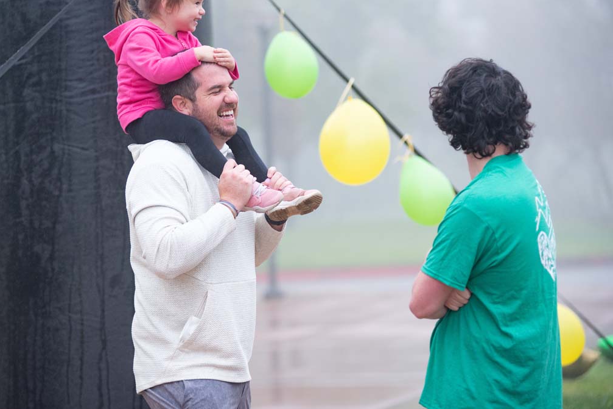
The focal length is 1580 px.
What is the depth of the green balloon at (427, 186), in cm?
848.4
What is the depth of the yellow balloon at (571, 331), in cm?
931.2
